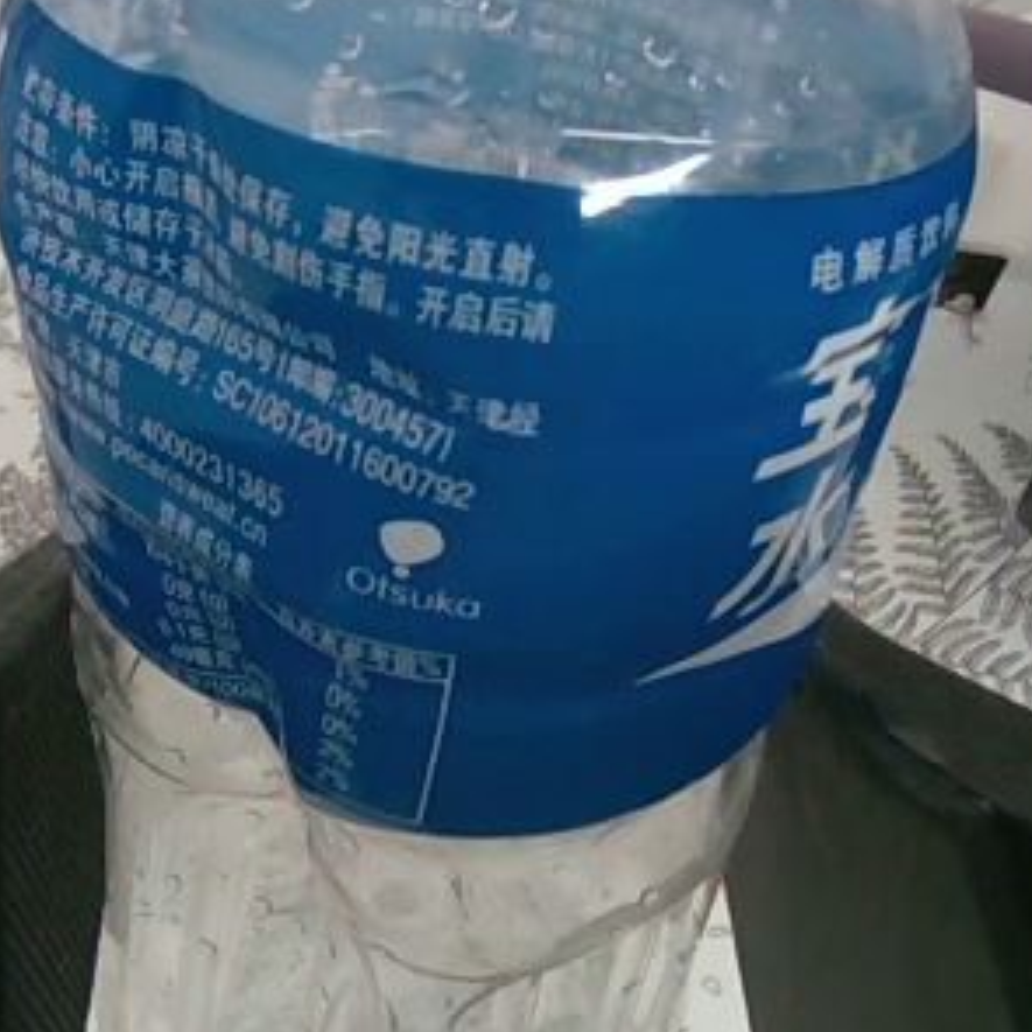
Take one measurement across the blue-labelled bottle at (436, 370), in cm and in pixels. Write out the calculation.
Physical size ≈ 5.4 cm
Endpoints: (40, 370), (904, 370)
Apparent size = 904 − 40 = 864 px
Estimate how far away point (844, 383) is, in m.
0.078
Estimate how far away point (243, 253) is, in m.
0.075
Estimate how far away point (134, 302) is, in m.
0.080
